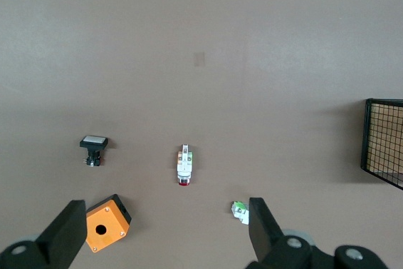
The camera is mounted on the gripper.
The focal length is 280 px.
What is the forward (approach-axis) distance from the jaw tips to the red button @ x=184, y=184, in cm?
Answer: The red button @ x=184, y=184 is 40.9 centimetres ahead.
